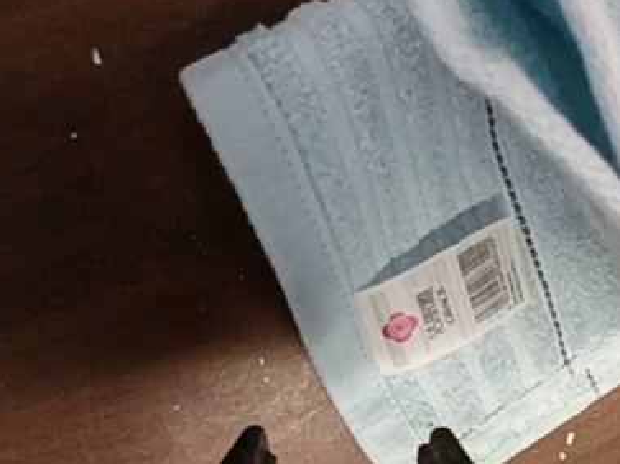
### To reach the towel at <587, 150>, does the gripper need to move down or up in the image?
up

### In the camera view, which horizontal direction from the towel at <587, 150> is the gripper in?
left

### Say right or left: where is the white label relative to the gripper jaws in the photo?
right

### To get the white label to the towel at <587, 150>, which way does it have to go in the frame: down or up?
up

